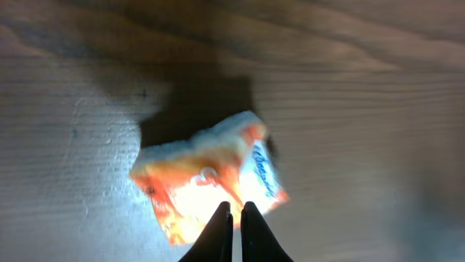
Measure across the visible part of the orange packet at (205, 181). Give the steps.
Real size ≈ 6.1 cm
Opposite edges: (151, 202), (269, 158)
Apparent size = √((269 - 151)² + (202 - 158)²) = 126 px
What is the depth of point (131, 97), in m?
0.116
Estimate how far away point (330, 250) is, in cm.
20.7
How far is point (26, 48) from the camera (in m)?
0.097
